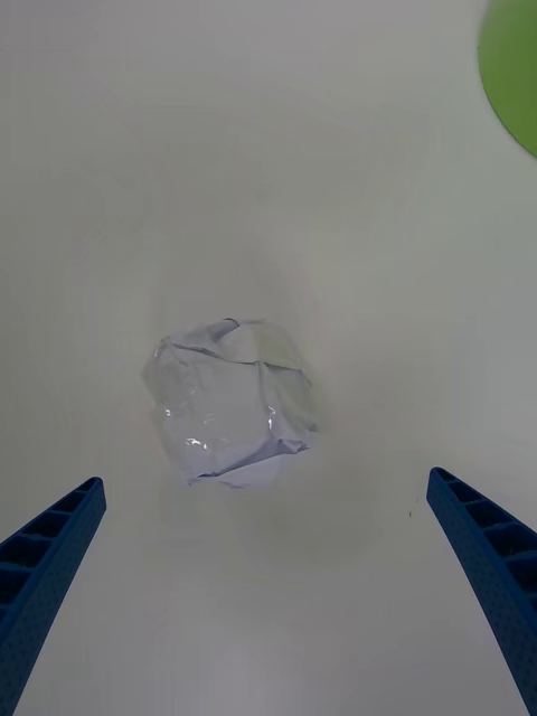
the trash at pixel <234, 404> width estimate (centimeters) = 6
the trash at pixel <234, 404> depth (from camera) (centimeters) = 17
